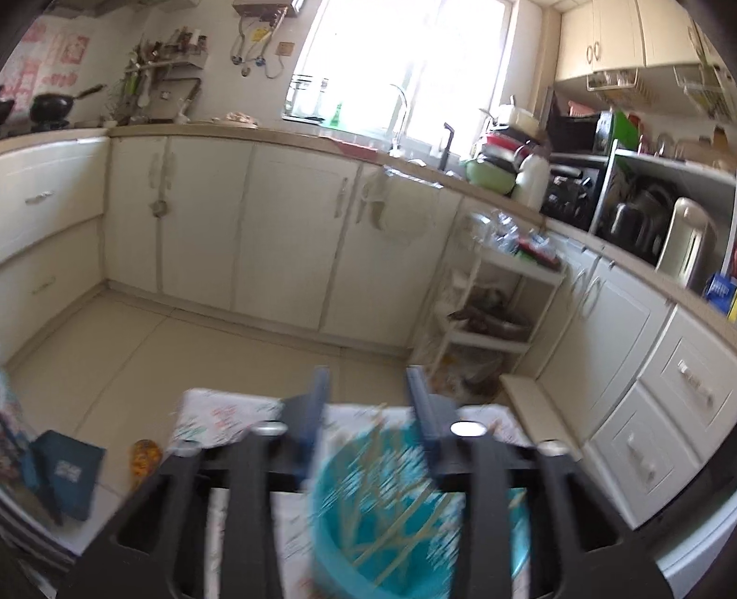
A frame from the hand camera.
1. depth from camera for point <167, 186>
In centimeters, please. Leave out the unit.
81.7
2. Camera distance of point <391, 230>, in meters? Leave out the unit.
0.868
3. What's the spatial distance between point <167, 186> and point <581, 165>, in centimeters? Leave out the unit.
169.4
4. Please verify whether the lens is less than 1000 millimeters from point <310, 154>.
Yep.
